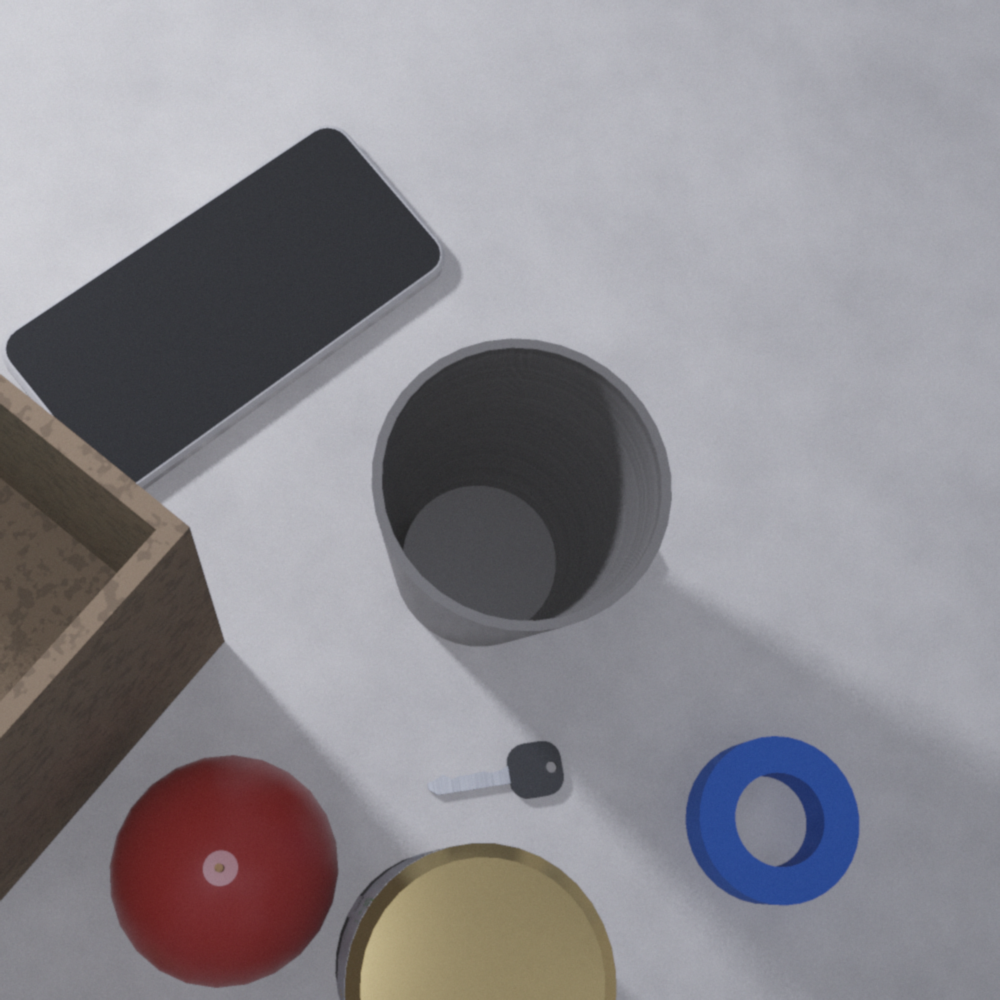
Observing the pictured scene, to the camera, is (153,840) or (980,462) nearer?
(153,840)

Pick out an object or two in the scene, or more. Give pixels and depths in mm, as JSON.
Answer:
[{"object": "key", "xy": [517, 773], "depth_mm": 507}]

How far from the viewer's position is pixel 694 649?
0.530 m

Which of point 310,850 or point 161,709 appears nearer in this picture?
point 310,850

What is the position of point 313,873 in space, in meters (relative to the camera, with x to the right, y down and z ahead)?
(-0.057, 0.114, 0.439)

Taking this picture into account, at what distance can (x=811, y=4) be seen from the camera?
609 millimetres

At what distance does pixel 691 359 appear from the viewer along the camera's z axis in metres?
0.560

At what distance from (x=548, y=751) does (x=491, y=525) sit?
84mm

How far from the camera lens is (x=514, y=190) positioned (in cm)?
56.8

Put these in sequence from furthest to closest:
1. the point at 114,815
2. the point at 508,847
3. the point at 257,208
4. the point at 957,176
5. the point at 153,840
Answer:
the point at 957,176 > the point at 257,208 > the point at 114,815 > the point at 153,840 > the point at 508,847

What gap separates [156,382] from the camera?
520 mm

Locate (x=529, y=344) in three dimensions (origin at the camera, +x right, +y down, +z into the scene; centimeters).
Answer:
(0.9, -4.7, 43.2)

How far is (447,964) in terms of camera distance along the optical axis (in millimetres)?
385

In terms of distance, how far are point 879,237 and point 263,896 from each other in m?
0.354

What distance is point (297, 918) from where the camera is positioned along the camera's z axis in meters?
0.435

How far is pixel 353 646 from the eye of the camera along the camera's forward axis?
0.513 m

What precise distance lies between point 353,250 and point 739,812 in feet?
0.825

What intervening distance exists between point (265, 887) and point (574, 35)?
360 mm
